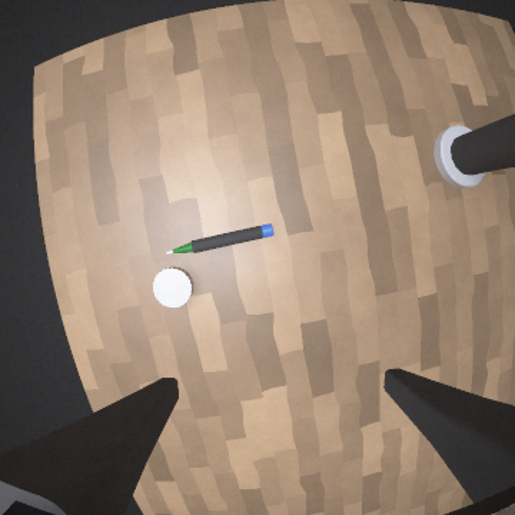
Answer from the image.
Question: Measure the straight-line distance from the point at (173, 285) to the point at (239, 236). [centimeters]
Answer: 9.8

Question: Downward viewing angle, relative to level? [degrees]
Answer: 85

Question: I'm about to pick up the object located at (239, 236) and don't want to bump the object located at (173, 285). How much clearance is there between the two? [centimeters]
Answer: 1.7

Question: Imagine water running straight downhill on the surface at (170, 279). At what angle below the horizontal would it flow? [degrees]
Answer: 1

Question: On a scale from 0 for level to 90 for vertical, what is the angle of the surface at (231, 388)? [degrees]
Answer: 0

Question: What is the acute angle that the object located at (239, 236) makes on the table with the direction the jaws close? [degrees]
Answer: 11

